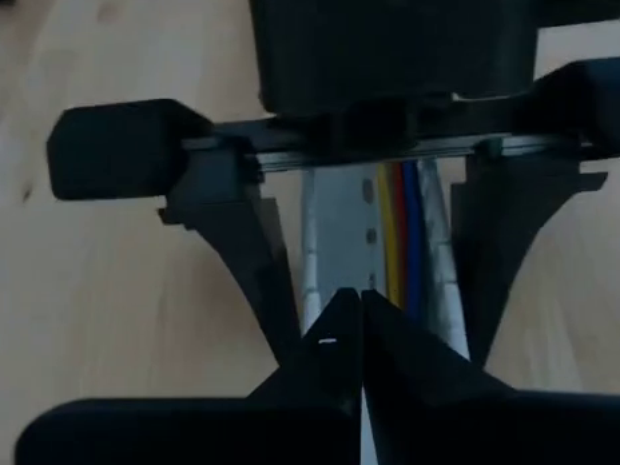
**Question:** How far away from the viewer does the point at (384, 324) sit? Use millimetres.
**Answer:** 82 millimetres

**Question:** Now determine: the point at (458, 361) or the point at (246, 258), which is farther from the camera?
**Answer:** The point at (246, 258)

**Question:** What is the distance between the point at (76, 116) and the point at (432, 199), measured point to point? Use millimetres.
**Answer:** 114 millimetres

**Question:** Looking at this photo, what's the depth of the point at (432, 199)? Use millimetres.
**Answer:** 146 millimetres

**Question:** What is the depth value of the point at (76, 116)? Use millimetres.
**Answer:** 126 millimetres

**Question:** Determine whether the point at (429, 106) is positioned at a distance of less than 70 millimetres from the camera. Answer yes or no.
**Answer:** No

**Question:** The point at (615, 138) is less than 80 millimetres from camera, true? Answer yes or no.
**Answer:** No

**Question:** Taking depth into account, what's the distance between the point at (429, 106) and the point at (615, 138)? Use millimetres.
**Answer:** 54 millimetres

